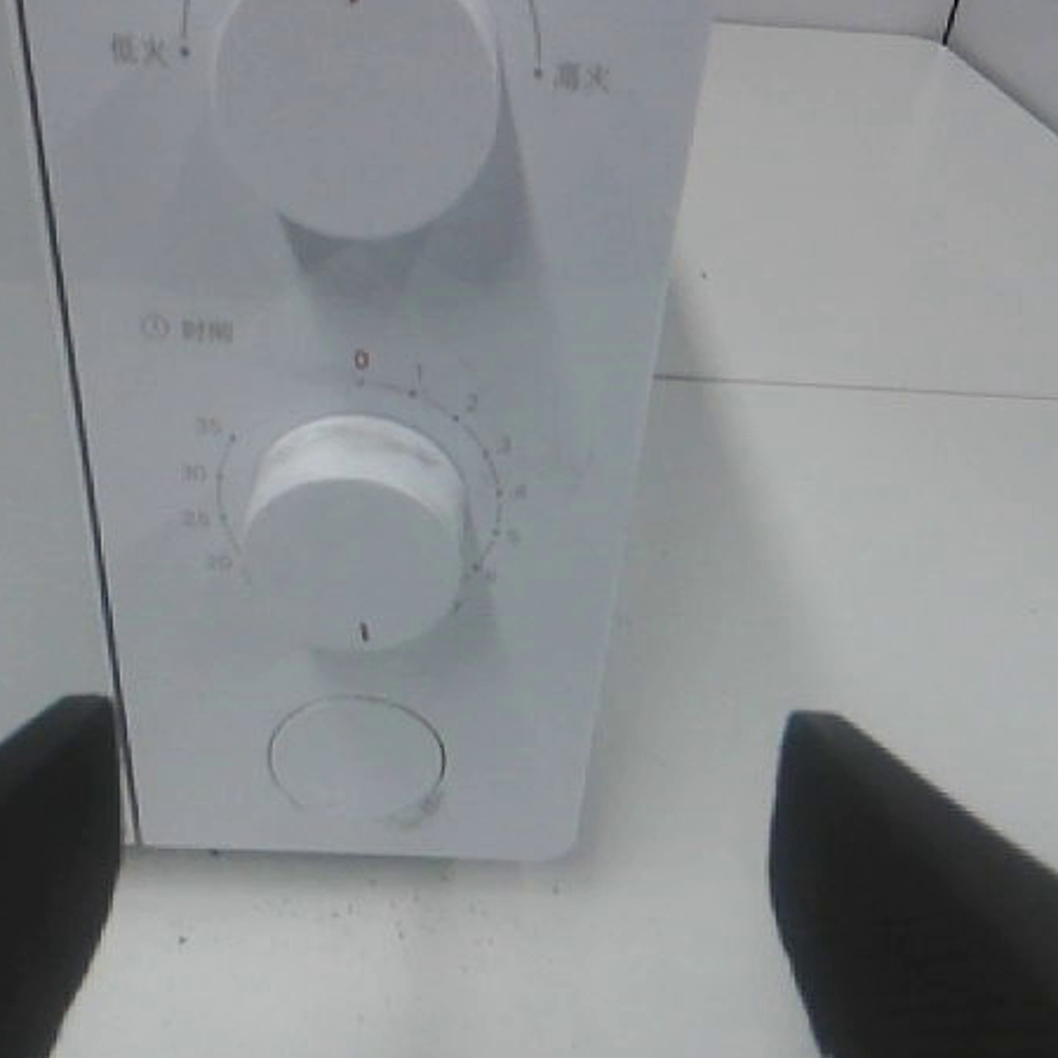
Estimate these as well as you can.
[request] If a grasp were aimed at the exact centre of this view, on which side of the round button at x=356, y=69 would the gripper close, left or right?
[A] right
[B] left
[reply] A
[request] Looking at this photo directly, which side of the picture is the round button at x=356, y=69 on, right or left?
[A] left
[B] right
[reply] A
